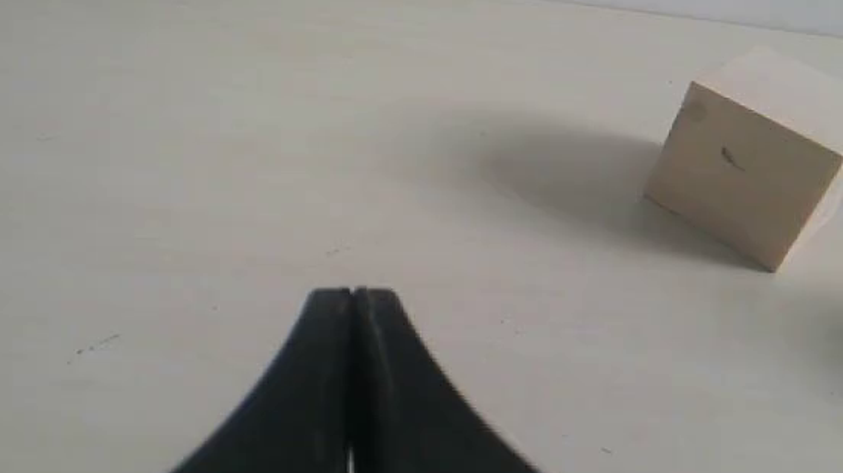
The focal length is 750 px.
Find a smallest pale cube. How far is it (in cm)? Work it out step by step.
Position in the image: (749, 162)
Edges: (718, 237), (804, 65)
Apparent size = sqrt((804 - 718)^2 + (237 - 65)^2) = 192 px
Actual size: about 10.8 cm
Distance from the camera = focal length * actual size / apparent size = 750 * 10.8 / 192 = 42.2 cm
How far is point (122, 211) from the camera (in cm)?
38.6
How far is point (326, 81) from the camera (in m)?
0.51
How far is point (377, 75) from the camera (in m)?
0.52
